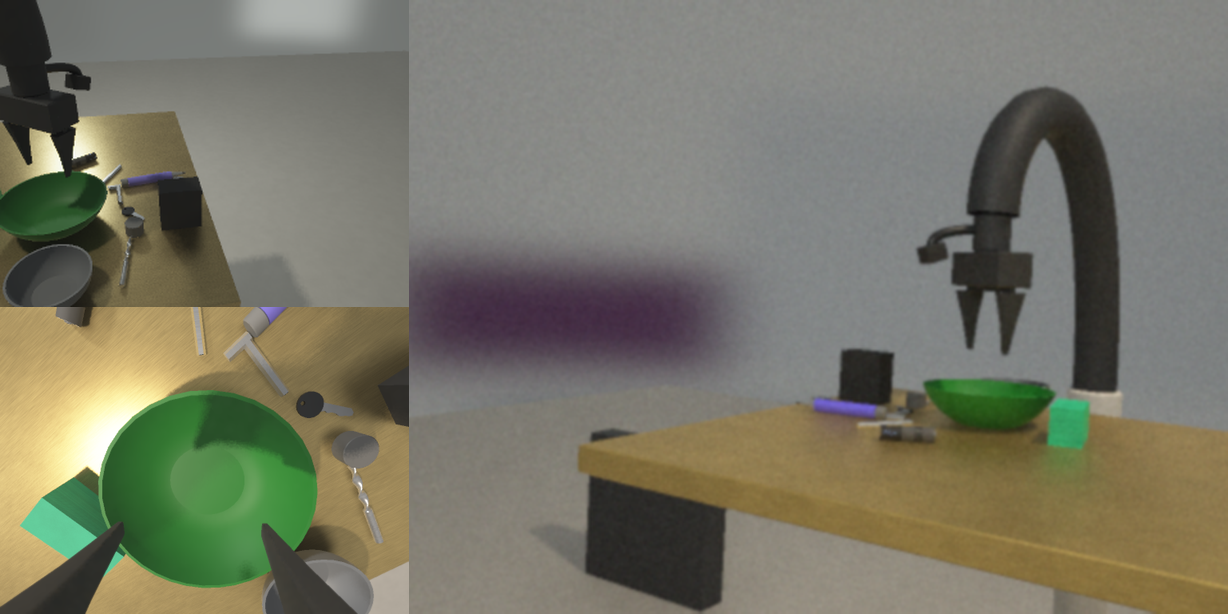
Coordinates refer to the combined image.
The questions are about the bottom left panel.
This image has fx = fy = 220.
What's the depth to the cylinder at pixel (x=356, y=449)?
roughly 7.6 inches

distance the bowl at pixel (x=207, y=487) and the hex key at pixel (x=258, y=359)
roughly 5.0 inches

How far away does pixel (x=299, y=355) sit from the point where this was shot?
roughly 7.6 inches

Out of the bowl at pixel (x=207, y=487) and pixel (x=112, y=449), which is closer in?
pixel (x=112, y=449)

please estimate depth for the block at pixel (x=69, y=520)
roughly 7.7 inches

Hey, which is nearer the camera, pixel (x=259, y=530) or the hex key at pixel (x=258, y=359)?
the hex key at pixel (x=258, y=359)

